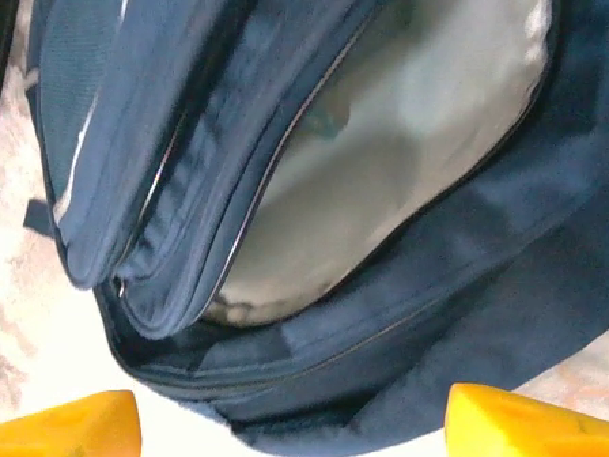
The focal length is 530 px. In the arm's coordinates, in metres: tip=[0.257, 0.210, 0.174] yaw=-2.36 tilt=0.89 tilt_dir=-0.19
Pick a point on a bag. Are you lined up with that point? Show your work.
Bag: at (377, 140)
Where the gripper would land if it went straight down: (470, 380)
Error right in the image ≈ -0.029 m
Error up in the image ≈ 0.090 m
Image right, in the arm's axes = (cos(yaw), sin(yaw)) = (cos(-2.36), sin(-2.36)) = (-0.710, -0.704)
Image up, in the arm's axes = (-sin(yaw), cos(yaw)) = (0.704, -0.710)
Move = error right × image right + error up × image up = -0.029 × (-0.710, -0.704) + 0.090 × (0.704, -0.710) = (0.084, -0.043) m
New position = tip + move = (0.257, 0.210) + (0.084, -0.043) = (0.341, 0.167) m
Distance to move = √(0.084² + (-0.043)²) = 0.094 m
Lined up (within 0.02 m)? 0.094 ≥ 0.02, so no
